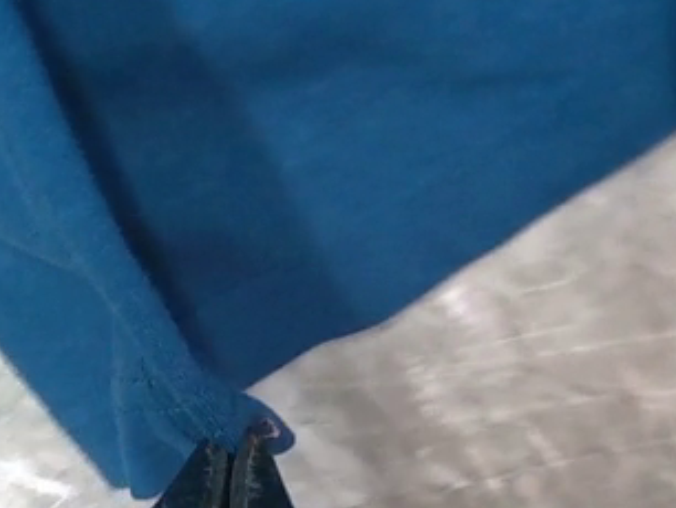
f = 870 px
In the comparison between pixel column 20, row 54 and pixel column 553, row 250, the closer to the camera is pixel column 20, row 54.
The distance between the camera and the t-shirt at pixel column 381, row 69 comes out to 20.5 cm.
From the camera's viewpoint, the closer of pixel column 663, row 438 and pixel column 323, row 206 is pixel column 323, row 206.
